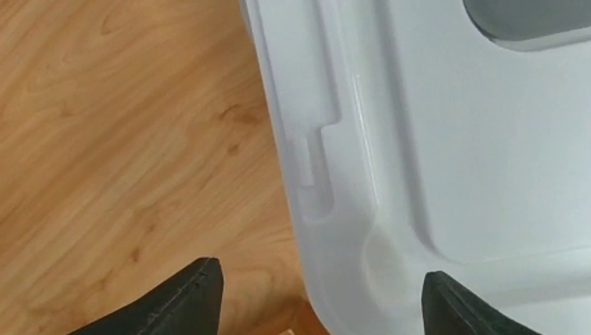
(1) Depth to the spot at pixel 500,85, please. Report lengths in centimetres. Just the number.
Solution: 16.1
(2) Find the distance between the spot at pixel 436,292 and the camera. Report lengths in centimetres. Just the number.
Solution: 12.7
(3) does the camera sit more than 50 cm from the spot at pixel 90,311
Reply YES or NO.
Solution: NO.
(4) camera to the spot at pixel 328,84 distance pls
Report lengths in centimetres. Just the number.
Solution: 17.0
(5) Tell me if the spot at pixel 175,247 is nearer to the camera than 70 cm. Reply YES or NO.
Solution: YES.
